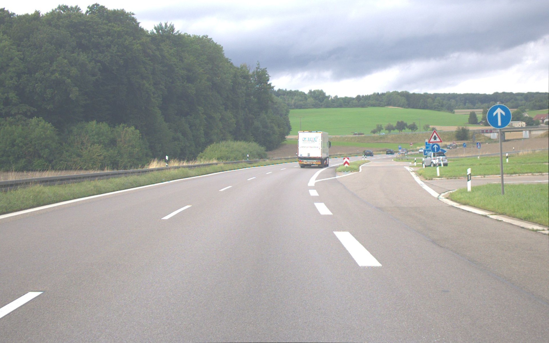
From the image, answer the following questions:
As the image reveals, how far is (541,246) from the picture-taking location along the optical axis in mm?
16250

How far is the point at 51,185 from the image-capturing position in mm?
28901

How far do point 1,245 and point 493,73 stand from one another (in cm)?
1794

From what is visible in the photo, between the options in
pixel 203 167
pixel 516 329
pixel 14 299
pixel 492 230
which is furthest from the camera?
pixel 203 167

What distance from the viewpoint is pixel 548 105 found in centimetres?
2956

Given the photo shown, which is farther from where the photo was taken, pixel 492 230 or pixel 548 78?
pixel 548 78

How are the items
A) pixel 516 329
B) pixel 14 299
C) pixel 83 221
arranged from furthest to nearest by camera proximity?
1. pixel 83 221
2. pixel 14 299
3. pixel 516 329

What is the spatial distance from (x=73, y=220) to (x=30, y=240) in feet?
15.5

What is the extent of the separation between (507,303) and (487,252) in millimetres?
5323

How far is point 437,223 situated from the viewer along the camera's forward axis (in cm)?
2154

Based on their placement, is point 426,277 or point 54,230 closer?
point 426,277

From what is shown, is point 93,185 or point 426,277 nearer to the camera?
point 426,277

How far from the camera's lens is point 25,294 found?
10.4m

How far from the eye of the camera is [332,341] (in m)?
7.91

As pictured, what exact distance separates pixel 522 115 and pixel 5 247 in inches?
730

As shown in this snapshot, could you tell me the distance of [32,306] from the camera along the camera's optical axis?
377 inches

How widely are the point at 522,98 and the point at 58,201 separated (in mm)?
14250

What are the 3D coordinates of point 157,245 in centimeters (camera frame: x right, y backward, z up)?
(-188, -1602, -125)

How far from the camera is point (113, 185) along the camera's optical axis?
37648 mm

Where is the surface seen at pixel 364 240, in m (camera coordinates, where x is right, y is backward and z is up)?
(1.62, -17.22, -1.27)

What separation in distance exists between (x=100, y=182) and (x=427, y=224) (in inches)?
690

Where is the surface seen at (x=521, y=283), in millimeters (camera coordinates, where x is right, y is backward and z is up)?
(2930, -11514, -1350)

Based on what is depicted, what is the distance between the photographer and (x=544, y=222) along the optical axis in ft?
69.6
